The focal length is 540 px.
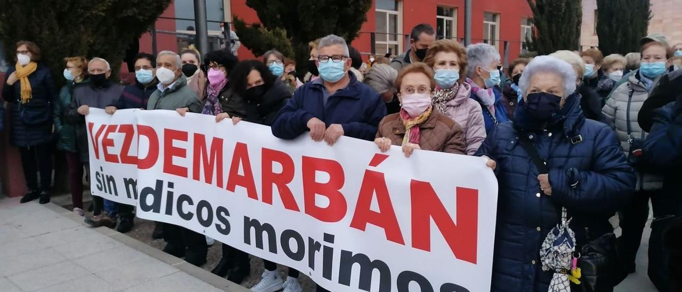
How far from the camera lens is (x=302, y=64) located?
8867mm

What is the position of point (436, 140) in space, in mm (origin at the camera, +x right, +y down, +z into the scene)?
(496, -29, 2803)

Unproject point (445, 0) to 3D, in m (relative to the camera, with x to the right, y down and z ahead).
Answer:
(3.87, -5.42, 20.09)

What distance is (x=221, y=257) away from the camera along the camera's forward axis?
188 inches

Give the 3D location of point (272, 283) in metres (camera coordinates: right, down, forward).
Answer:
(-0.49, 0.99, 3.87)

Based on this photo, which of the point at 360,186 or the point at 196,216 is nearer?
the point at 360,186

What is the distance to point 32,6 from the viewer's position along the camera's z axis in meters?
6.36

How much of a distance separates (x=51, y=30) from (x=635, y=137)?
20.6 ft

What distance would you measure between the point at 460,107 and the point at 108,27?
5.37 metres

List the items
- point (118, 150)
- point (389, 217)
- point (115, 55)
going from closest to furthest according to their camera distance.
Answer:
point (389, 217), point (118, 150), point (115, 55)

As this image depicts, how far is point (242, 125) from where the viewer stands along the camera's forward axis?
3789 millimetres

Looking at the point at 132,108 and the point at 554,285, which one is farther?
the point at 132,108

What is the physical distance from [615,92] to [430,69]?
1.97m

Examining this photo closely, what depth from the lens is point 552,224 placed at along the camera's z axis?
7.59 feet

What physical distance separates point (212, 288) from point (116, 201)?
1.82 metres

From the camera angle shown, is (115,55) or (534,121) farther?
(115,55)

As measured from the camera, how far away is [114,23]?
694cm

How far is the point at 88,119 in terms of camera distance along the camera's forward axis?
17.1ft

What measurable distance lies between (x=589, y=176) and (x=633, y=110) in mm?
2027

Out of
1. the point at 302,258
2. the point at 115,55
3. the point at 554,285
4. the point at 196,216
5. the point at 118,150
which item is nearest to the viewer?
the point at 554,285

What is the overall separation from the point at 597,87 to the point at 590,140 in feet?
12.2

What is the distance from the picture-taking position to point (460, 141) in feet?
9.28

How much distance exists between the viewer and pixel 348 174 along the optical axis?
3055 millimetres
